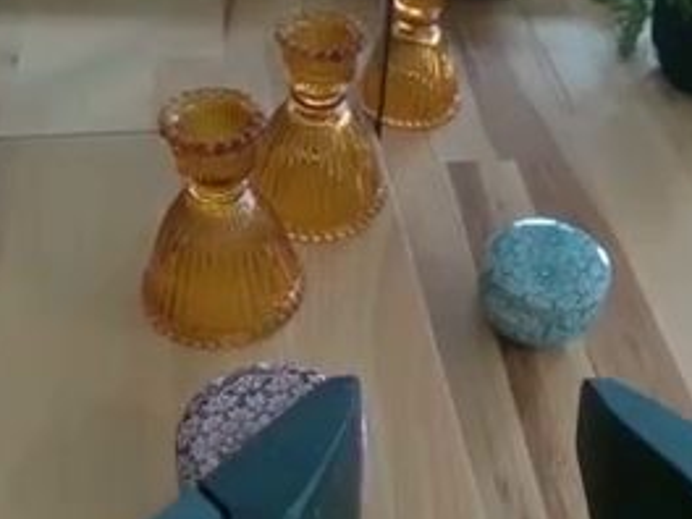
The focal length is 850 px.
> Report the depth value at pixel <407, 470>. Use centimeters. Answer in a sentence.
Its depth is about 31.7 centimetres.
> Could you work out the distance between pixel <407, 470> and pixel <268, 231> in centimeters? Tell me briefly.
Straight line: 11.3 centimetres.
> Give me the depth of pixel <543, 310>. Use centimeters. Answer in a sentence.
The camera is 38.9 centimetres from pixel <543, 310>.
